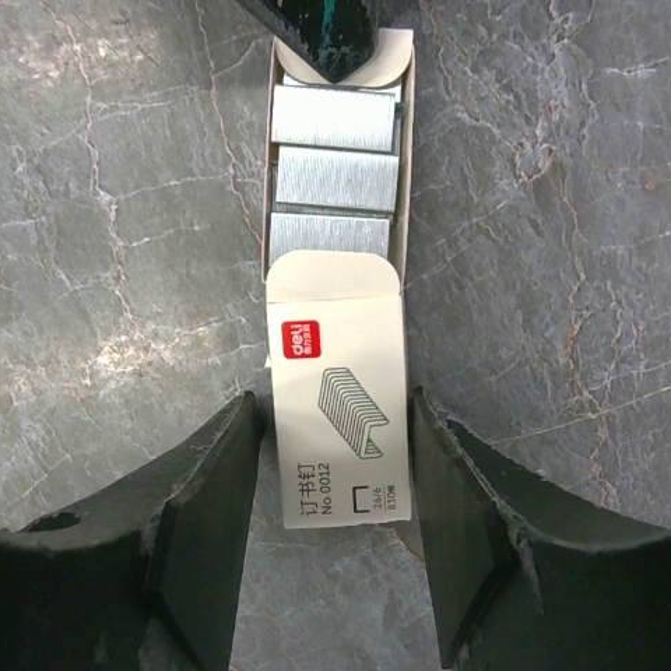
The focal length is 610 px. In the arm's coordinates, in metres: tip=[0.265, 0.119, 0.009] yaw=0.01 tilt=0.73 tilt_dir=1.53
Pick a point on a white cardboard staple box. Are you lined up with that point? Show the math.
White cardboard staple box: pixel (336, 301)
Going straight down, the gripper lands at: (333, 405)
Gap right in the picture ≈ 0.000 m
Gap up in the picture ≈ 0.027 m
Picture right, in the arm's axes = (cos(yaw), sin(yaw)) = (cos(0.01), sin(0.01)) = (1.000, 0.010)
Picture up, in the arm's axes = (-sin(yaw), cos(yaw)) = (-0.010, 1.000)
Move = gap right · picture right + gap up · picture up = 0.000 · (1.000, 0.010) + 0.027 · (-0.010, 1.000) = (0.000, 0.027) m
Goal = tip + move = (0.265, 0.119) + (0.000, 0.027) = (0.265, 0.146) m
Length of the move = √(0.000² + 0.027²) = 0.027 m
Lined up (within 0.02 m)? 0.027 ≥ 0.02, so no
